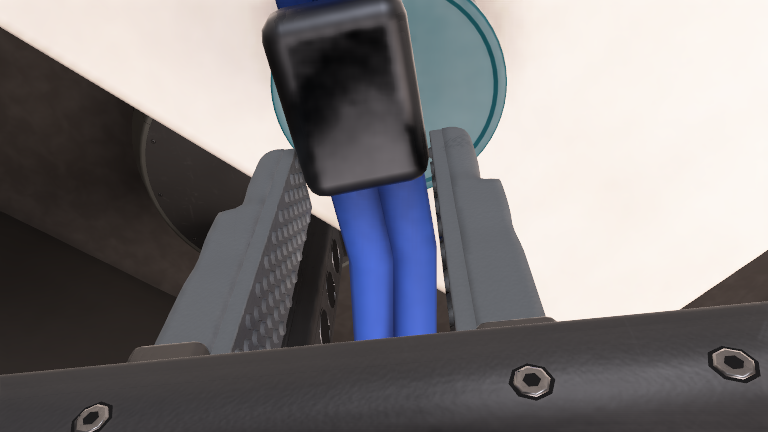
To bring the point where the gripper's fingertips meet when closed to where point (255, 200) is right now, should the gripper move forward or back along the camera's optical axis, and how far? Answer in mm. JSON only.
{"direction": "back", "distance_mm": 26}

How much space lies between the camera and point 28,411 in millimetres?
66

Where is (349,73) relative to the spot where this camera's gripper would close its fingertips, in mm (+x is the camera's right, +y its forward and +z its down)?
(-4, -23, -21)

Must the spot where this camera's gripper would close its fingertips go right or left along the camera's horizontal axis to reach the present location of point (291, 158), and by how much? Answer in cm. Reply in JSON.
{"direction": "left", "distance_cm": 2.0}

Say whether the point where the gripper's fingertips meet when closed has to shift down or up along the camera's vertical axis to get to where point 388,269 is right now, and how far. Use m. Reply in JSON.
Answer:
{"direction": "down", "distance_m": 0.031}

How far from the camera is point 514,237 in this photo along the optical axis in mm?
101

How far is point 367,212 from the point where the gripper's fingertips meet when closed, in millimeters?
18

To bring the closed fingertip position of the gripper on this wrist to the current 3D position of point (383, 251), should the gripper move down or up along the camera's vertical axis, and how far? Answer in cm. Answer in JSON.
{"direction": "down", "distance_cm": 2.4}

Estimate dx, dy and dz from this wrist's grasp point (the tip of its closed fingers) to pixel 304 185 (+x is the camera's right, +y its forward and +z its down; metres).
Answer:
(-0.018, -0.002, 0.004)

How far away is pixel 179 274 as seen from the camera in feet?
4.829

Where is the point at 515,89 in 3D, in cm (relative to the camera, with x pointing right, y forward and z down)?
(9.2, 38.1, -8.9)

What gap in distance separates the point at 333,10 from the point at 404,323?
0.110 m

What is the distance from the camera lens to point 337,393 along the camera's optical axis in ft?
0.201

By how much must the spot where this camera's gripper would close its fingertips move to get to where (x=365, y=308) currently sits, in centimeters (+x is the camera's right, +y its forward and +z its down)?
(-0.2, 3.6, 4.5)

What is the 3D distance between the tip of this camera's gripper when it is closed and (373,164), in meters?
0.010

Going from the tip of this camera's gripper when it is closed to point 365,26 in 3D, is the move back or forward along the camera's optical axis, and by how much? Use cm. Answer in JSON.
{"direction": "back", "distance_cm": 2.9}

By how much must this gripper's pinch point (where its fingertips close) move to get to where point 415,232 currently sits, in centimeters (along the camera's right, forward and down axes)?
(1.4, 1.8, 1.8)

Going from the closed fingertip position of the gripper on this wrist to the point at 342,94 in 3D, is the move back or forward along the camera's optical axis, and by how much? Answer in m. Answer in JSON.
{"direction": "back", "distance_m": 0.021}

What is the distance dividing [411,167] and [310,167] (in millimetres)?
27

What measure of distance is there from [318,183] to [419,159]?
0.028 m
